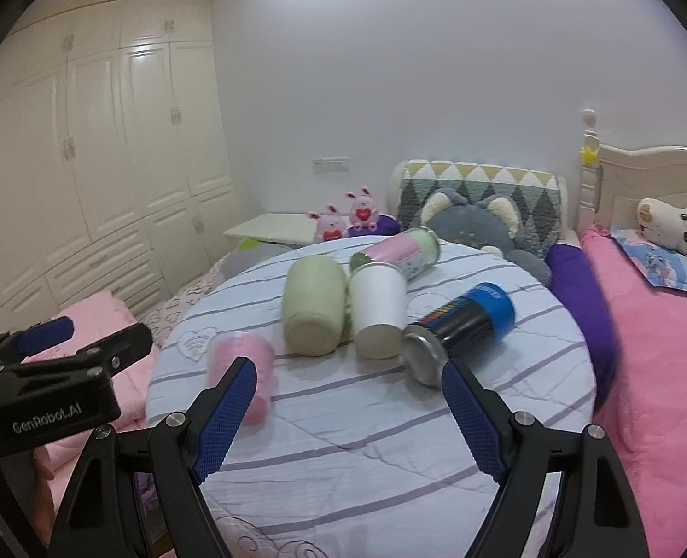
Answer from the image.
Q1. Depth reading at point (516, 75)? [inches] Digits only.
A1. 30.4

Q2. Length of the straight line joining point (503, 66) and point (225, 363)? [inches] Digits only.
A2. 52.7

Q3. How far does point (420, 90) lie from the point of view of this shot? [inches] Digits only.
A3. 41.0

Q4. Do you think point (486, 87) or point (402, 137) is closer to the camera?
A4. point (486, 87)

